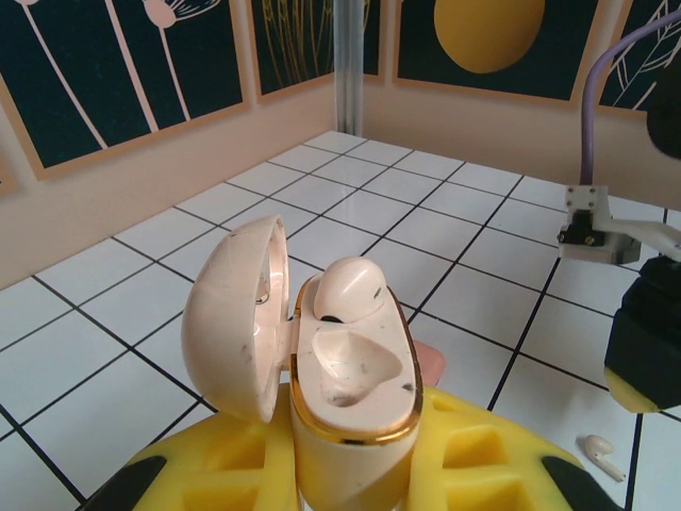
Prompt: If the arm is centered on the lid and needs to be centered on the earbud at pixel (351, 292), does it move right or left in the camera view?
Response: right

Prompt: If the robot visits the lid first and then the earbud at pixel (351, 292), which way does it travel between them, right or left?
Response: right

